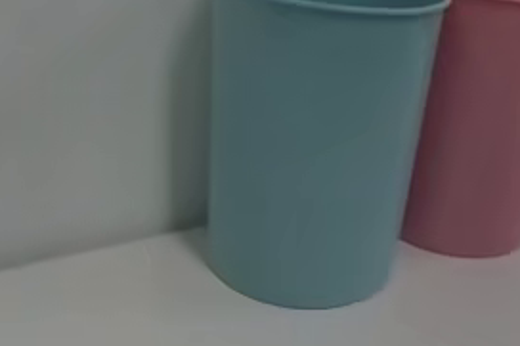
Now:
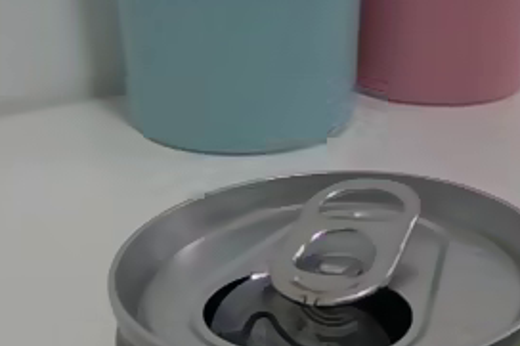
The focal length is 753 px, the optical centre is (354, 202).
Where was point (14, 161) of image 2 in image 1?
[120, 305]
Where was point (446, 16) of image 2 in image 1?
[476, 189]
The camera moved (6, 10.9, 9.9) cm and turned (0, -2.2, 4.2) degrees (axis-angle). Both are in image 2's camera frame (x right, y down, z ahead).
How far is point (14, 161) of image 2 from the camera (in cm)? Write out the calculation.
Same point in image 1: (120, 305)
Lens distortion: small
With the camera's turn undone = (120, 305) rotated by (0, 2.2, -4.2) degrees = (159, 320)
Parallax in y = 320 − 161 = 159 px
Pixels from centre = 320 − 202 = 118 px
Depth = (focal length × move down − pixels from centre × move ahead) / parallax = (753 × 10.9 − 118 × 9.9) / 159 = (8207.7 − 1168.2) / 159 = 7039.5 / 159 = 44.3 cm
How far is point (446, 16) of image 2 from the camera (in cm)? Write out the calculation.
Same point in image 1: (476, 189)
Lens distortion: small
With the camera's turn undone = (476, 189) rotated by (0, 2.2, -4.2) degrees = (505, 179)
Parallax in y = 179 − 16 = 163 px
Pixels from centre = 179 − 202 = -23 px
Depth = (focal length × move down − pixels from centre × move ahead) / parallax = (753 × 10.9 − (-23) × 9.9) / 163 = (8207.7 − (-227.7)) / 163 = 8435.4 / 163 = 51.8 cm
